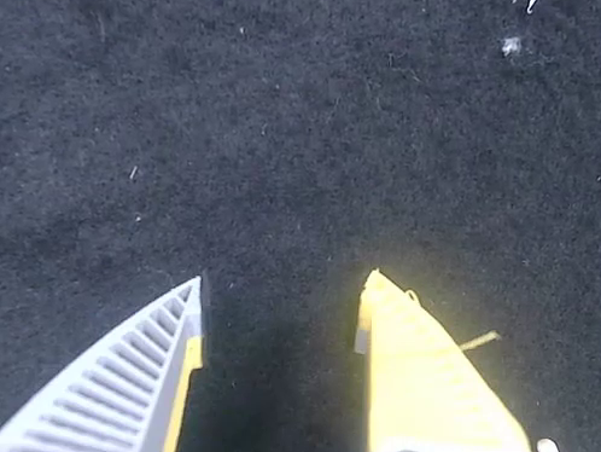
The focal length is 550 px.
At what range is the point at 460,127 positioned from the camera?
17.2cm

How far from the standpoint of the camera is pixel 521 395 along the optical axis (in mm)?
178

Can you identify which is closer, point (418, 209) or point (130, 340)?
point (130, 340)

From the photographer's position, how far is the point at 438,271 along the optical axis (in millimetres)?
168

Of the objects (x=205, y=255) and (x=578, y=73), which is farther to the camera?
(x=578, y=73)

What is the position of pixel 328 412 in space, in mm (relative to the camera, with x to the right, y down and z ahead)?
(8, 52, 154)

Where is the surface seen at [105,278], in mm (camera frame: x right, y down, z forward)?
(-48, 13, 133)

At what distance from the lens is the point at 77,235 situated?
13.0 centimetres

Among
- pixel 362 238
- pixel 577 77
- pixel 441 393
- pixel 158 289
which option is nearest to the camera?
pixel 441 393

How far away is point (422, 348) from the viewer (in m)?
0.11

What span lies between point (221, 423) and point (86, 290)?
0.05 m

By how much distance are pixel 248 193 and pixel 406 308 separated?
5.2cm

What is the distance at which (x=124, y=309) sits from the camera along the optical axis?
134mm

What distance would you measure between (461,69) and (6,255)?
13.9cm

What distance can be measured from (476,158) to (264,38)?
0.07 meters

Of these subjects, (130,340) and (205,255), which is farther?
(205,255)

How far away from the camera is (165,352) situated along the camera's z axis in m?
0.10

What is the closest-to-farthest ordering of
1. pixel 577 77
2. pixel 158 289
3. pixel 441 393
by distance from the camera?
pixel 441 393
pixel 158 289
pixel 577 77

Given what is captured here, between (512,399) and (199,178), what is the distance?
11.8 centimetres

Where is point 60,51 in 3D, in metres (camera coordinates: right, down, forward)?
(-0.058, -0.042, 0.130)

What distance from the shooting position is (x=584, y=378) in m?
0.19

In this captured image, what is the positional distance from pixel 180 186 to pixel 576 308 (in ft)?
0.44

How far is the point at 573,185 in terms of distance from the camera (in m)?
0.19
